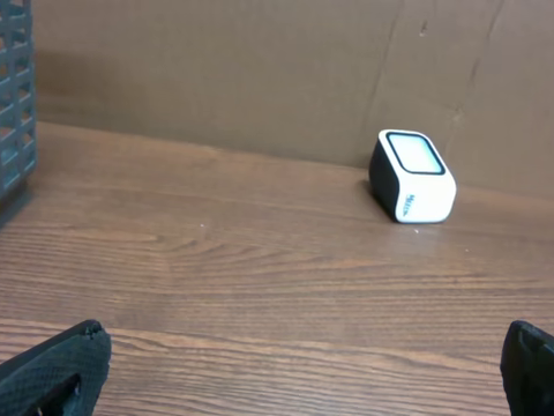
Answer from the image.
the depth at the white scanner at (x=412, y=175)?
The distance from the camera to the white scanner at (x=412, y=175) is 47.8 centimeters.

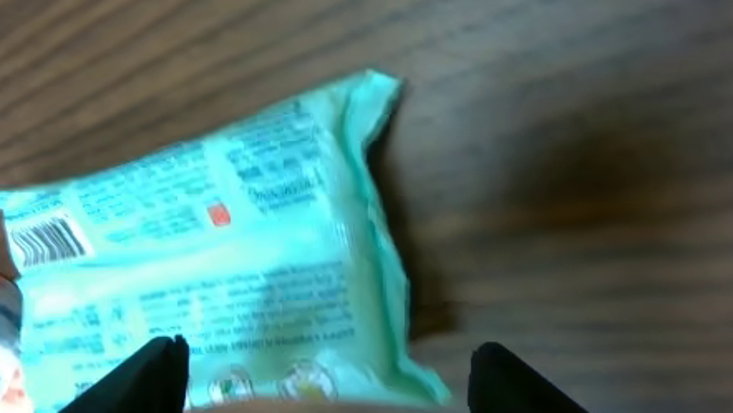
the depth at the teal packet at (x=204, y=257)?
The distance from the camera to the teal packet at (x=204, y=257) is 13.2 centimeters.

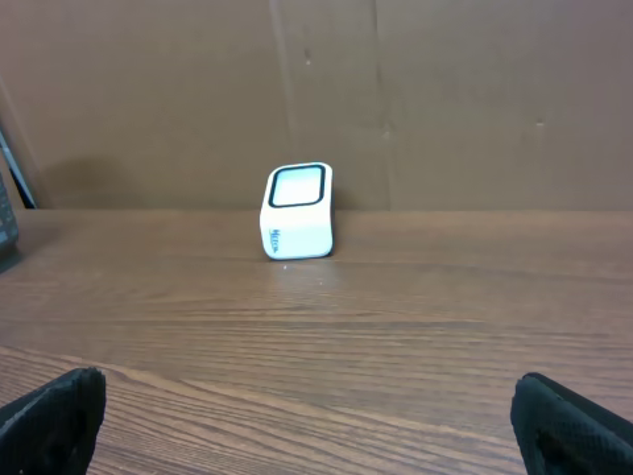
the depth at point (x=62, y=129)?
The distance from the camera to point (x=62, y=129) is 82.9 centimeters.

